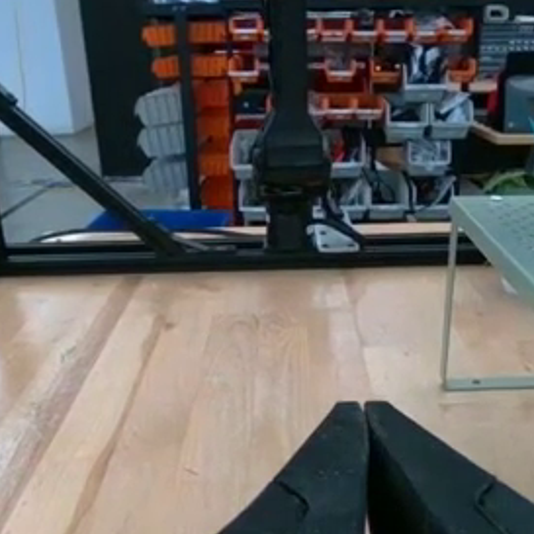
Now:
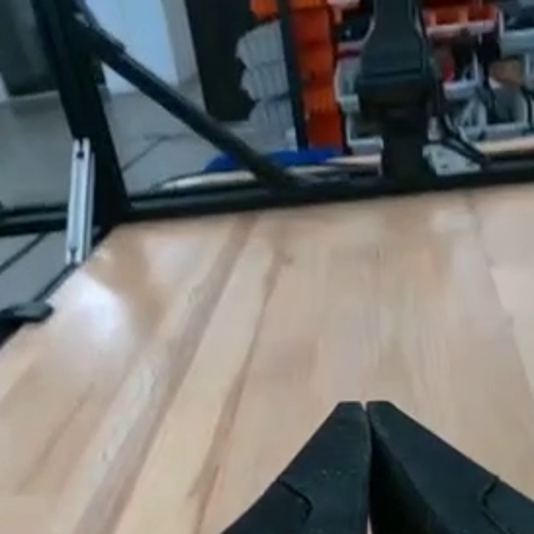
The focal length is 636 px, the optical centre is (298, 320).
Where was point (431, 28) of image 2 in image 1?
[323, 110]
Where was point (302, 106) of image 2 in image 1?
[197, 168]
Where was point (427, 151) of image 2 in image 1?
[310, 229]
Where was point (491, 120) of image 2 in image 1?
[376, 200]
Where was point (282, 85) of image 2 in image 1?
[179, 146]
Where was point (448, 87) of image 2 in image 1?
[337, 166]
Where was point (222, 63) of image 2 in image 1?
[119, 118]
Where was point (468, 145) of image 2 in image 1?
[349, 227]
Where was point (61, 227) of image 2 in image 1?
out of view
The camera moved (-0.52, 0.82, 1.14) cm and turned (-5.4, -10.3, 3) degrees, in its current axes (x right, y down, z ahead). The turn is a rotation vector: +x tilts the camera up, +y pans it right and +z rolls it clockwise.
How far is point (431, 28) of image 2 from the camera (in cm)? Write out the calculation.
In image 1: (323, 110)
Lens distortion: small
Corrected for the turn = (323, 110) rotated by (5.4, 10.3, -3) degrees = (429, 31)
Disparity in y = 31 - 28 = 3 px, too small to triangulate
Depth ≈ 216.7 cm
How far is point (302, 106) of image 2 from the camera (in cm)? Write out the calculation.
In image 1: (197, 168)
Lens distortion: small
Corrected for the turn = (197, 168) rotated by (5.4, 10.3, -3) degrees = (302, 108)
Disparity in y = 108 - 106 = 2 px, too small to triangulate
Depth ≈ 275.6 cm
